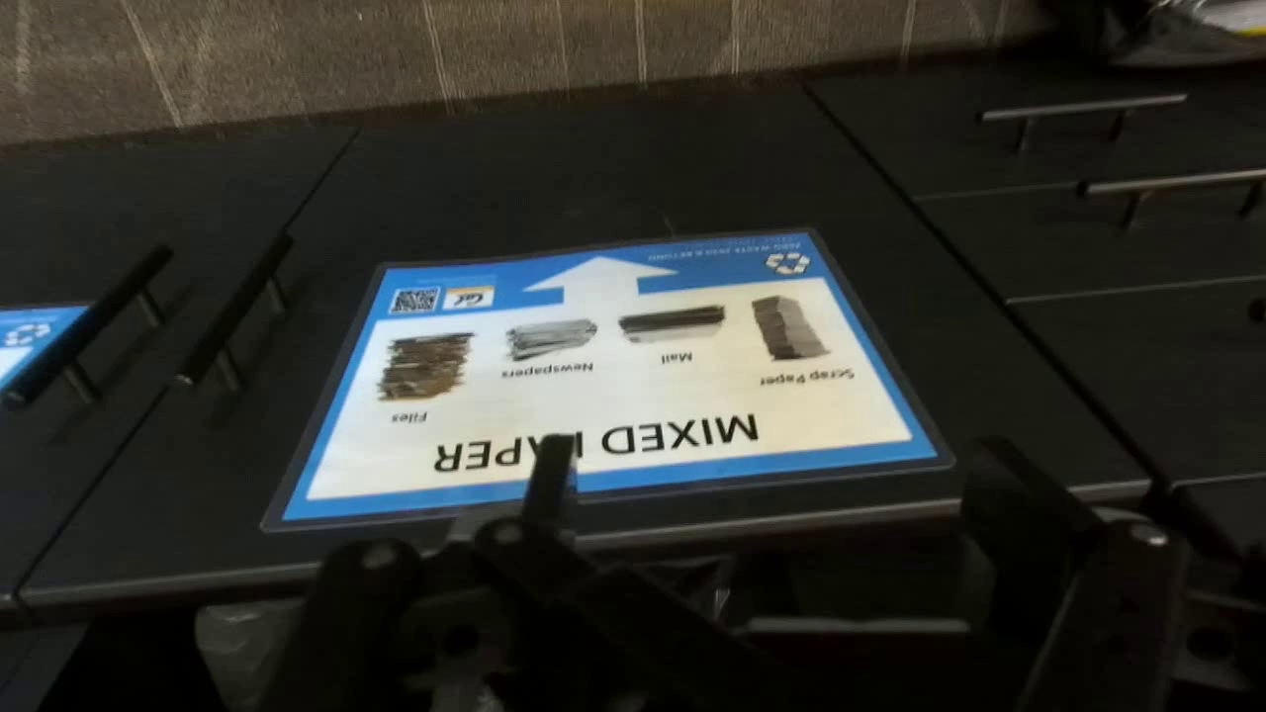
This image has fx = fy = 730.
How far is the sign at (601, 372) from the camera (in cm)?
37.5
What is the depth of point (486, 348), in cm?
39.8
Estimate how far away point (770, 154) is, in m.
0.609
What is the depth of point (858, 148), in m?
0.608
